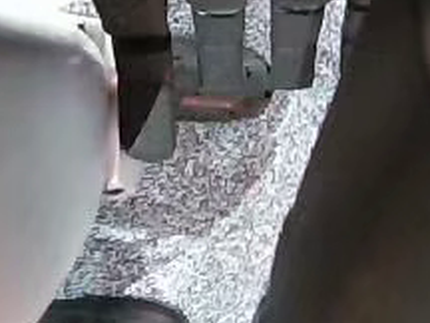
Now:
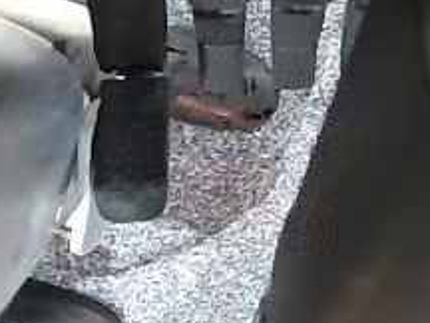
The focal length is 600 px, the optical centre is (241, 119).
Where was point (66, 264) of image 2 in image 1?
[118, 273]
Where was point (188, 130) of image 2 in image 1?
[199, 128]
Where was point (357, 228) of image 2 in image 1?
on the gripper
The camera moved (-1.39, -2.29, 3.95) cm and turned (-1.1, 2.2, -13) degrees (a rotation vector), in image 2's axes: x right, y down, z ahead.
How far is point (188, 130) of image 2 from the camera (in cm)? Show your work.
In image 1: (199, 128)
Lens distortion: small
Without the rotation = (199, 128) rotated by (1.1, -2.2, 13) degrees = (176, 104)
Disparity in y = 104 - 130 = -26 px
Pixels from centre = 104 - 119 = -15 px
Depth = (focal length * move down - pixels from centre * move ahead) / disparity = (600 * (-2.29) - (-15) * 3.95) / (-26) = (-1374 - (-59.25)) / (-26) = -1314.75 / (-26) = 50.6 cm
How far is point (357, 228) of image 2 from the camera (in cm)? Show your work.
In image 1: it moves with the camera, so can't triangulate
Depth by eye ≈ 7.4 cm
